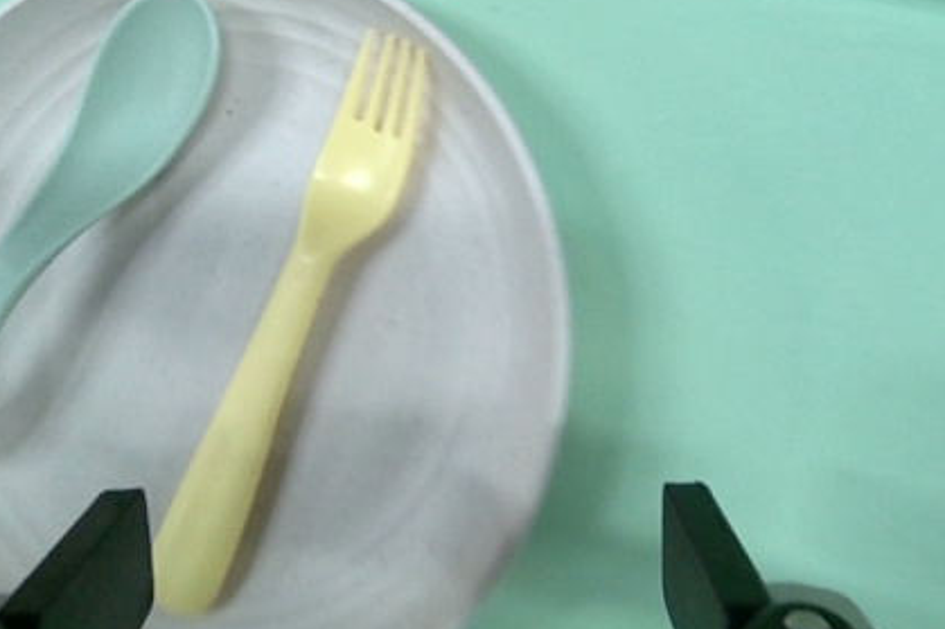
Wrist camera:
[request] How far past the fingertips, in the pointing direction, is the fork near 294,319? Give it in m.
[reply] approx. 0.059 meters
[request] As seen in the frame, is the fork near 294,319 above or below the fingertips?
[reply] above
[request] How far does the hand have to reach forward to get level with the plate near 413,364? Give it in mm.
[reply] approx. 58 millimeters
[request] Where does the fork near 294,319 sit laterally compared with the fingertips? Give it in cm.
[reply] left: 3.2 centimeters
